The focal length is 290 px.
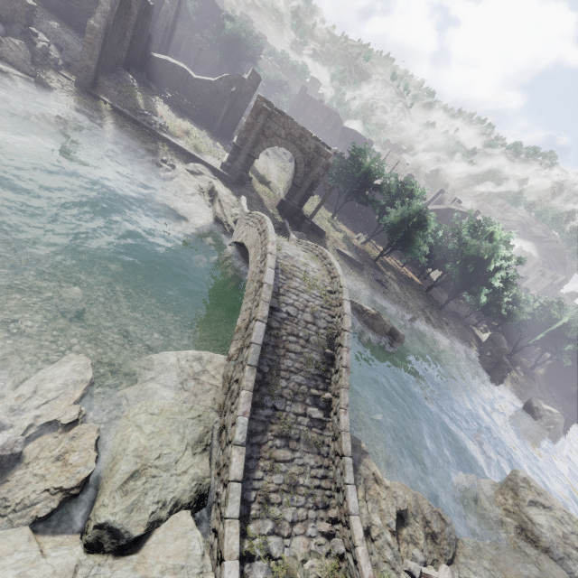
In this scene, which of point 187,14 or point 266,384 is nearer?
point 266,384

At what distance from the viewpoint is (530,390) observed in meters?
47.1

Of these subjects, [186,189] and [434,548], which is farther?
[186,189]

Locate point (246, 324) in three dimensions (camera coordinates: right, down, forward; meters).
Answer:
(-1.48, 1.23, 9.96)

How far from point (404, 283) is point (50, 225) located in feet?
115

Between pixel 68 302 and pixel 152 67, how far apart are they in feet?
93.4

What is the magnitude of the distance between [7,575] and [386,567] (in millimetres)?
9203

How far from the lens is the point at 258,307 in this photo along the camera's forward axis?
9.59 m

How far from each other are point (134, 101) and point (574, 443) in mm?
70494

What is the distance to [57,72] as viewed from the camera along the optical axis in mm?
18594

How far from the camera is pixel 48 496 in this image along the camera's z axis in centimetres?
549

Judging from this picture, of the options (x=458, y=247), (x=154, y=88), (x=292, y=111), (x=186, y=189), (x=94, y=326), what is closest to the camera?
(x=94, y=326)

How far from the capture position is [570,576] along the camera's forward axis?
12.8m

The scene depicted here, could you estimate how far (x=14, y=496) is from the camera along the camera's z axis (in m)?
5.39

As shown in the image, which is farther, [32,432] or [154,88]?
[154,88]

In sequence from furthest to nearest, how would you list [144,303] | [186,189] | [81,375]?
[186,189]
[144,303]
[81,375]

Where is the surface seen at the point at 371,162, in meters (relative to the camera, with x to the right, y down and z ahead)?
(8.97, -13.77, 31.36)

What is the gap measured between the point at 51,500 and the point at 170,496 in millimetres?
2186

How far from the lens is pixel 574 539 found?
548 inches

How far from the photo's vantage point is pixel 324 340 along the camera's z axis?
11359 millimetres

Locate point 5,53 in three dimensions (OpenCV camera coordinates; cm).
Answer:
(-1580, -1313, 1612)

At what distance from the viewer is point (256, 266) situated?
455 inches

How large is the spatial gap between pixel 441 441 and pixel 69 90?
3327 cm
